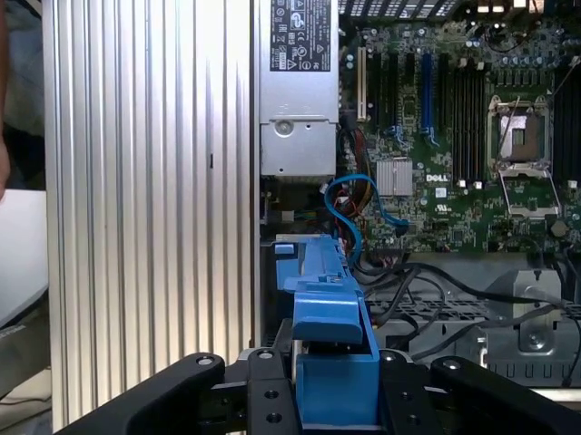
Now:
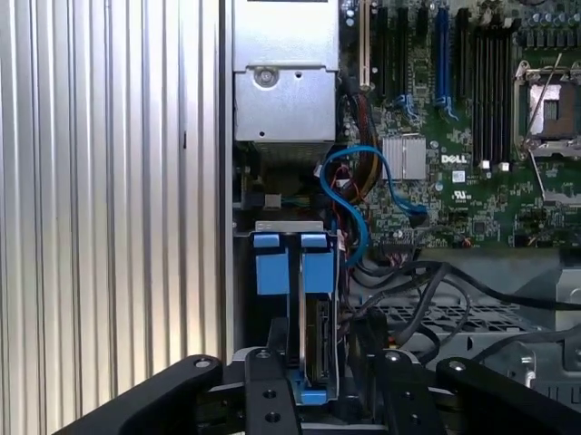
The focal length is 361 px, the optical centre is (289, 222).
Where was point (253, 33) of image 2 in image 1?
[275, 95]
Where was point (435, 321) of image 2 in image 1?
[418, 312]
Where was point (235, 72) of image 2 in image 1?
[261, 124]
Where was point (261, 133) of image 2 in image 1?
[281, 169]
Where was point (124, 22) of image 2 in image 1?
[162, 63]
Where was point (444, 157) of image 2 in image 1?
[428, 176]
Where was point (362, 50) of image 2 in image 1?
[360, 88]
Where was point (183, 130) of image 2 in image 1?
[210, 153]
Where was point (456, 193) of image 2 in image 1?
[438, 206]
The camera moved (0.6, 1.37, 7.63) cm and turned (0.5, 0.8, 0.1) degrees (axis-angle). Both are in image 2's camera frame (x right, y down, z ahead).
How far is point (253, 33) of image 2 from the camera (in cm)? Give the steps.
In image 1: (275, 95)
Lens distortion: small
Without the rotation = (275, 95) rotated by (-0.5, -0.8, -0.1) degrees = (270, 98)
Parallax in y = 98 - 33 = 65 px
Pixels from centre = 98 - 222 = -124 px
Depth = (focal length * move down - pixels from centre * move ahead) / parallax = (361 * 1.37 - (-124) * 7.63) / 65 = (494.57 - (-946.12)) / 65 = 1440.69 / 65 = 22.2 cm
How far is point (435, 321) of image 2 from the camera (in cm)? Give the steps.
In image 1: (418, 312)
Lens distortion: small
Without the rotation = (418, 312) rotated by (-0.5, -0.8, -0.1) degrees = (413, 315)
Parallax in x = 413 - 435 = -22 px
Pixels from centre = 413 - 289 = 124 px
Depth = (focal length * move right - pixels from centre * move ahead) / parallax = (361 * 0.6 - 124 * 7.63) / (-22) = (216.6 - 946.12) / (-22) = -729.52 / (-22) = 33.2 cm
